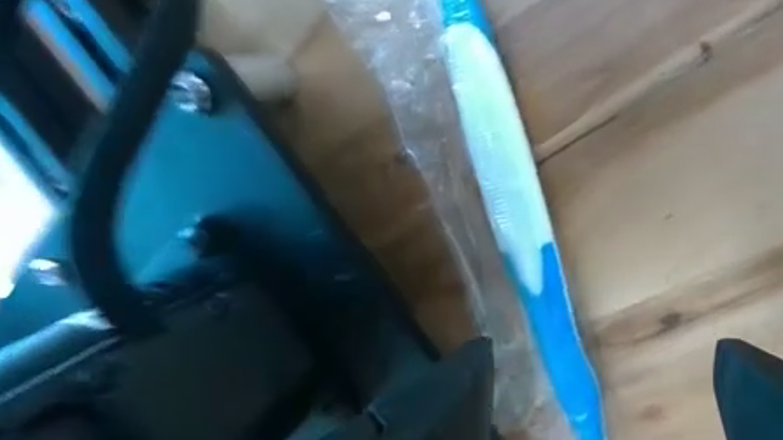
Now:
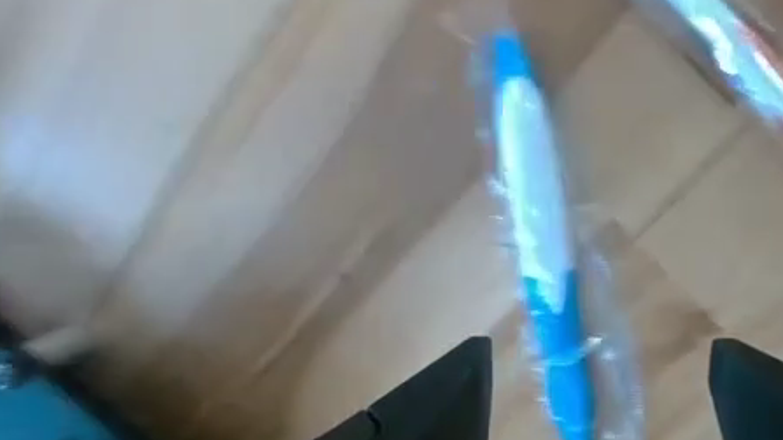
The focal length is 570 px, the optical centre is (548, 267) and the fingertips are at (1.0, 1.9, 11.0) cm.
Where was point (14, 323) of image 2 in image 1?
[210, 33]
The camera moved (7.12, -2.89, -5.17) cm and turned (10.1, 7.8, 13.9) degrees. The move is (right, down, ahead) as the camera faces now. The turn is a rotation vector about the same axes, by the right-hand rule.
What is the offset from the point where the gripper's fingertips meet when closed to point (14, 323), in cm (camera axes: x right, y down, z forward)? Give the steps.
In image 1: (210, 33)
Lens distortion: small
With the camera's turn undone = (210, 33) rotated by (-10.1, -7.8, -13.9) degrees = (76, 226)
Parallax in y = 226 − 323 = -97 px
Pixels from centre = 226 − 267 = -41 px
Depth = (focal length × move down − pixels from centre × move ahead) / parallax = (570 × (-2.89) − (-41) × (-5.17)) / (-97) = (-1647.3 − 211.97) / (-97) = -1859.27 / (-97) = 19.2 cm
Right of the camera ≈ -18.2 cm
Down from the camera ≈ 1.9 cm
From the fingertips = (right, down, depth) − fingertips = (-18.2, 1.9, 19.2) − (1.0, 1.9, 11.0) = (-19.2, 0.0, 8.2) cm
Would closing now pinch that exact spot? no
